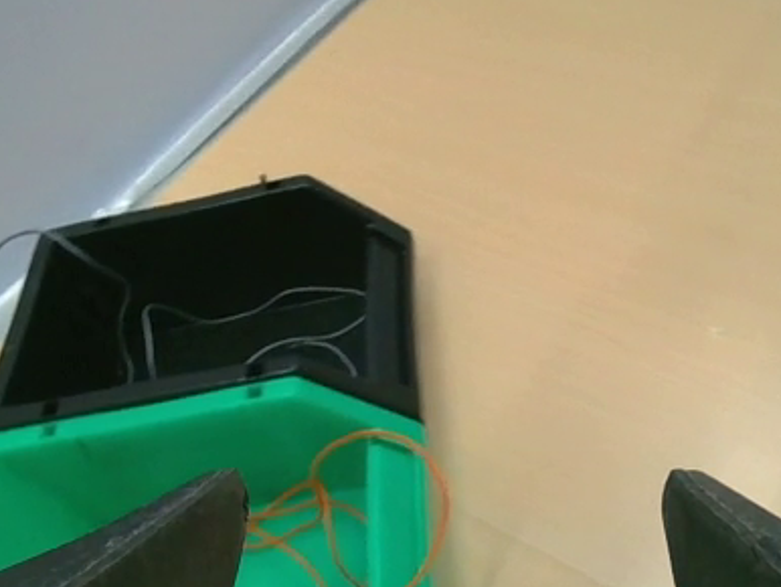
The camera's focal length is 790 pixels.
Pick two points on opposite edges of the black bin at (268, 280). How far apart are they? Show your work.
Actual span ≈ 18.0 cm
Edge pixels: (17, 308), (411, 295)
Span in the image = √((411 - 17)² + (308 - 295)²) = 394 px
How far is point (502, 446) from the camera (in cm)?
36.8
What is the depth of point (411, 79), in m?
0.542
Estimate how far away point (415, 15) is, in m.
0.586
